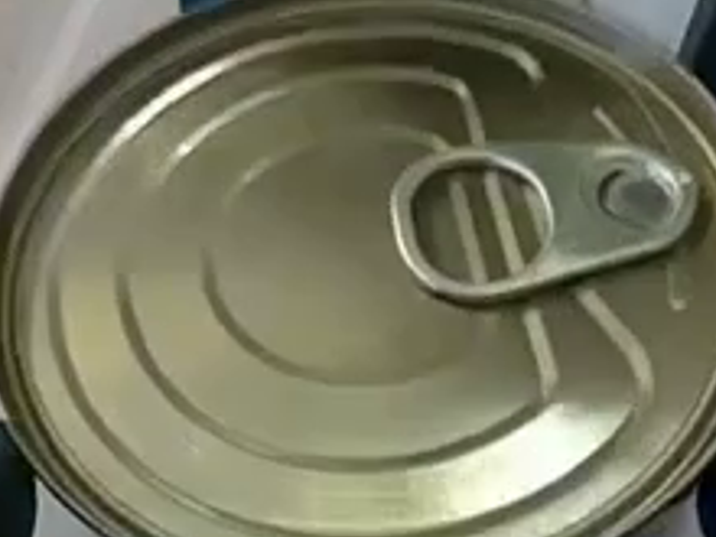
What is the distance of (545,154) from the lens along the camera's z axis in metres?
0.101

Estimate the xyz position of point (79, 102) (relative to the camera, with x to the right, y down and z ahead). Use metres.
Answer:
(-0.029, -0.017, 0.108)

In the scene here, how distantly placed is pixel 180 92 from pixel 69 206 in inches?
0.66

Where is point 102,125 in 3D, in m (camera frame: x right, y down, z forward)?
(-0.026, -0.015, 0.107)

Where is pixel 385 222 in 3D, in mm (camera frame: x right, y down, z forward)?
(2, -4, 99)

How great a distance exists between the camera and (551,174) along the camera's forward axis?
100mm

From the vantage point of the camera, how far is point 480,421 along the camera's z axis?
0.290ft

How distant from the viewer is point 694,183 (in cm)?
9.9

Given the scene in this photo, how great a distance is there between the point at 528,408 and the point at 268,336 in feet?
0.076

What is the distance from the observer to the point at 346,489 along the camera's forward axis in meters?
0.086

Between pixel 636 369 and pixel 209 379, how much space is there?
0.120 ft

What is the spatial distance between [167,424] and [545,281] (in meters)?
0.035

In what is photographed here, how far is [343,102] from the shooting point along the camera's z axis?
0.107 metres

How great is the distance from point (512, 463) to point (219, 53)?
0.173 ft

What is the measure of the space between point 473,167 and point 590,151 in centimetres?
1.1

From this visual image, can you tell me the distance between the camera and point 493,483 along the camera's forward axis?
0.086 m

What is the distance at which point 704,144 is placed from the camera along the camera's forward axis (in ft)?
0.337

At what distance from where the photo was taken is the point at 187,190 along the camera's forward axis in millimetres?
102
